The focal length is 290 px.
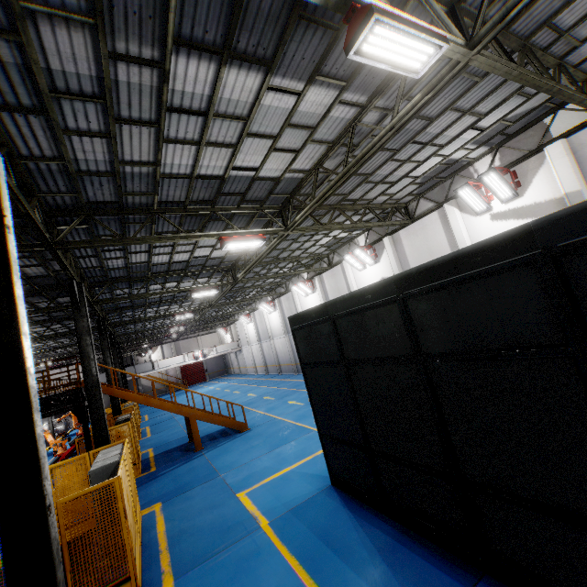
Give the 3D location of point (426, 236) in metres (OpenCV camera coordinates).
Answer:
(6.76, -2.92, 14.97)

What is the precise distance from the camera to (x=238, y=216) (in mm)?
11977

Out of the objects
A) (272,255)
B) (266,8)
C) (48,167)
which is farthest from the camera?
(272,255)

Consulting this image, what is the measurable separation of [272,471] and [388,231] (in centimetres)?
1353

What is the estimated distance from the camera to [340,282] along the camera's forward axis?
21.5 m

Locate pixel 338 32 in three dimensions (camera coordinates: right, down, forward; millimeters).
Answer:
(831, -4775, 5371)

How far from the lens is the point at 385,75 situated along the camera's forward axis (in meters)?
6.75

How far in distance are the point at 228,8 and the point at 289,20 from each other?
1038 mm

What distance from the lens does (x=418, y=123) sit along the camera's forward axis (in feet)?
29.2

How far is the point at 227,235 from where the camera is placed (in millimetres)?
10570

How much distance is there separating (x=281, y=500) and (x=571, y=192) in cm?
1323

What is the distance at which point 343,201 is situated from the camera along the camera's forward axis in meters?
13.1

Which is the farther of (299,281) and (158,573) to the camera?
(299,281)

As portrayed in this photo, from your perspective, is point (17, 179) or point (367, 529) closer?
point (367, 529)

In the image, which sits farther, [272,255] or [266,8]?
[272,255]

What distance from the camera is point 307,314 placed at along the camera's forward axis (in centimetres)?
732

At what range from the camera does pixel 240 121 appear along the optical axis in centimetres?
686

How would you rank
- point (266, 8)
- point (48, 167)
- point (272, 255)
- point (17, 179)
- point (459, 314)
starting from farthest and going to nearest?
1. point (272, 255)
2. point (48, 167)
3. point (17, 179)
4. point (266, 8)
5. point (459, 314)

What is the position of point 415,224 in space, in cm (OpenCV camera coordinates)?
(638, -363, 1540)

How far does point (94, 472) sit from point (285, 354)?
2488 centimetres

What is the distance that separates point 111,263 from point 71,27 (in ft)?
34.5

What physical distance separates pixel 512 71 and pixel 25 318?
9893 mm

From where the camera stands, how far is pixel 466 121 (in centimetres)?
951
